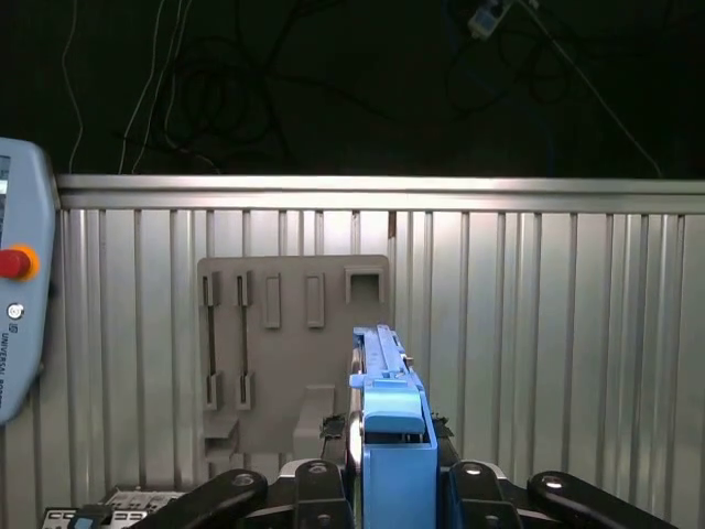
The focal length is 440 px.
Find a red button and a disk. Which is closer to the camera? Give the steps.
Red button: at (12, 263), depth ≈ 42.1 cm
Disk: at (356, 439), depth ≈ 13.3 cm
Comparison: 13.3 < 42.1
Closer: disk
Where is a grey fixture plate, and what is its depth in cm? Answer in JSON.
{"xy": [292, 343], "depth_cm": 47.1}
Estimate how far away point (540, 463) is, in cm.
48.7
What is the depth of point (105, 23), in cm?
129.9
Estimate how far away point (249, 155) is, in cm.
130.3
